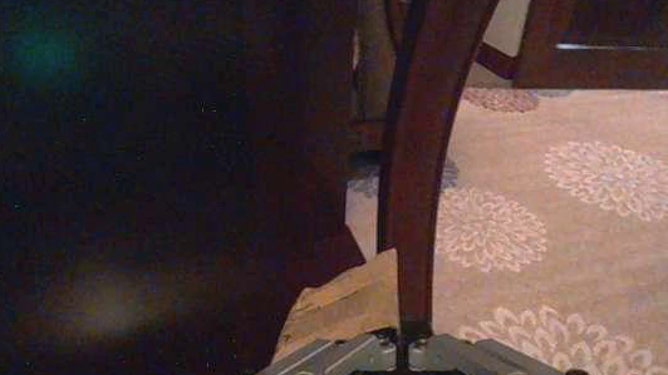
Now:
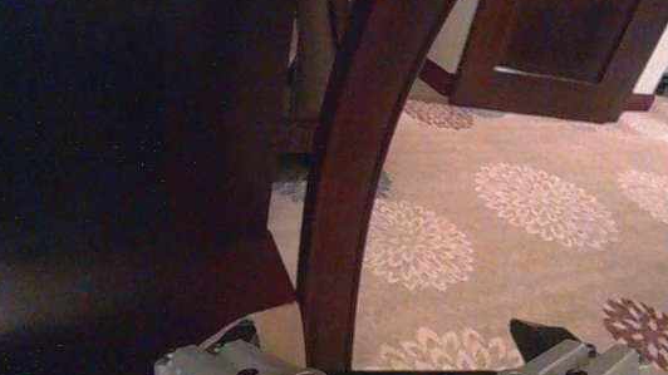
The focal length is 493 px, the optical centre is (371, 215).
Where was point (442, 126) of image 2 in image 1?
[507, 110]
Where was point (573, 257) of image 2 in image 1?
[652, 231]
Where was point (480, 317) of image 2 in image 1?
[556, 295]
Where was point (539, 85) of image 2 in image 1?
[606, 58]
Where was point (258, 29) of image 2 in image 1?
[323, 44]
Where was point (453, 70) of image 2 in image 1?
[515, 53]
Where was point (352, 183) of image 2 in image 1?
[418, 176]
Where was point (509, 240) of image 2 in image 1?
[582, 218]
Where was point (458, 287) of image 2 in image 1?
[533, 267]
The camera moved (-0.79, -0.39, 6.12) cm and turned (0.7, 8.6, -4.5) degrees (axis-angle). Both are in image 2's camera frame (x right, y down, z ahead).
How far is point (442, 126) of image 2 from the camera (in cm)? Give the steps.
In image 1: (507, 110)
Lens distortion: small
Corrected for the turn = (507, 110) rotated by (-0.7, -8.6, 4.5) degrees = (437, 127)
Parallax in x = 437 - 442 = -5 px, too small to triangulate
Depth by eye ≈ 177.6 cm
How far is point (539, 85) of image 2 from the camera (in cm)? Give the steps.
In image 1: (606, 58)
Lens distortion: small
Corrected for the turn = (606, 58) rotated by (-0.7, -8.6, 4.5) degrees = (530, 88)
Parallax in x = 530 - 539 = -9 px, too small to triangulate
Depth by eye ≈ 201.1 cm
